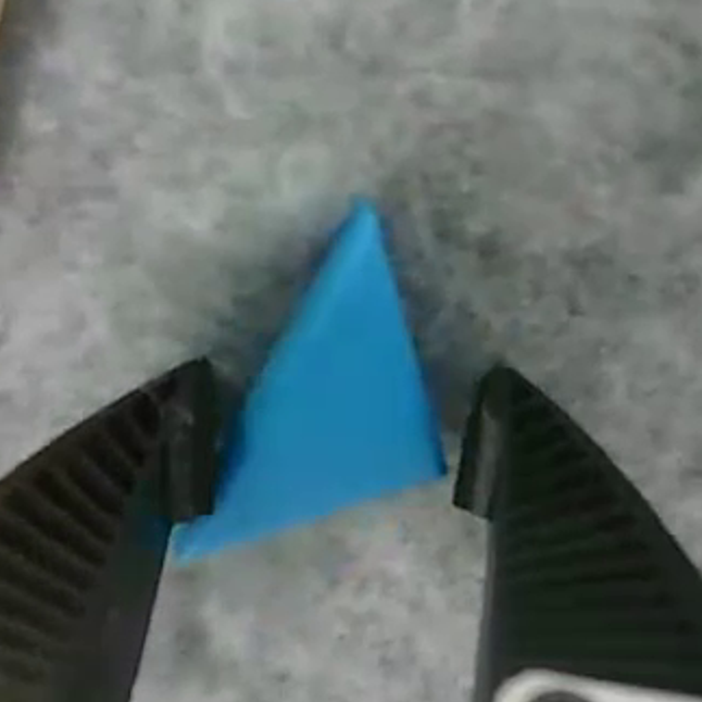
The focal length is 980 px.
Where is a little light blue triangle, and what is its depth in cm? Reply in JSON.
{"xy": [333, 344], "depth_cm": 10.8}
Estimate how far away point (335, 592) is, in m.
0.128
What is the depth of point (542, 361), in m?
0.118
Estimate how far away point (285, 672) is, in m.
0.132
